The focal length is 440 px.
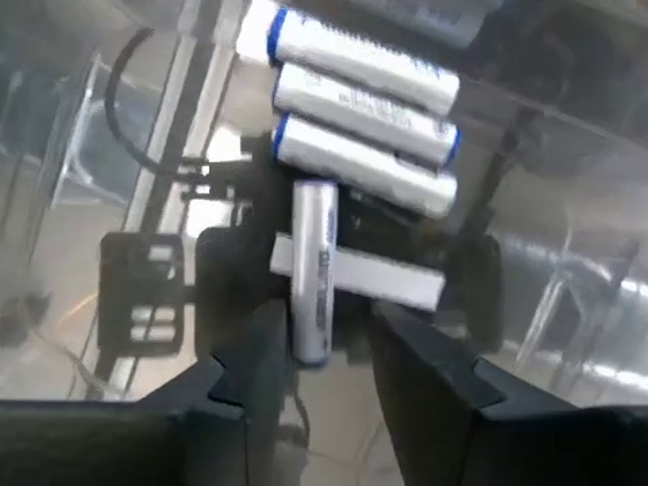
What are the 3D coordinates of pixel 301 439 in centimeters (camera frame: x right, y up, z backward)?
(-0.6, -5.1, -11.3)

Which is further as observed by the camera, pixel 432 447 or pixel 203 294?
pixel 203 294

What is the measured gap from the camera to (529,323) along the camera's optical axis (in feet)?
0.378

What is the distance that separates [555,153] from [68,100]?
0.115 meters

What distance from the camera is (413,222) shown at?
10.8 centimetres

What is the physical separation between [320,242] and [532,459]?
0.200 ft

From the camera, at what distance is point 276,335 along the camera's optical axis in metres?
0.084

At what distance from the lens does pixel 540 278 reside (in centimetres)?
11.3

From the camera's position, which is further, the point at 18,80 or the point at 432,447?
the point at 18,80

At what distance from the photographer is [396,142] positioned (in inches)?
3.74

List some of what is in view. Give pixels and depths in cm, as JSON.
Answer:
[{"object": "slim silvery-white cylindrical battery", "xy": [313, 270], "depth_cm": 10.0}]

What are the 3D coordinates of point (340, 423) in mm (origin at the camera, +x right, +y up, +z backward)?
(4, -47, -114)

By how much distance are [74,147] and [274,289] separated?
0.057 m

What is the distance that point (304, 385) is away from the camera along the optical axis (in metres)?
0.111

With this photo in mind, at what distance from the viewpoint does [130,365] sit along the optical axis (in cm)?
10.6

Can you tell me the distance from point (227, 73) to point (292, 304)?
0.180ft

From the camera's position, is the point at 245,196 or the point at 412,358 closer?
the point at 412,358

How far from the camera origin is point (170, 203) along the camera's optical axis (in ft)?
0.331
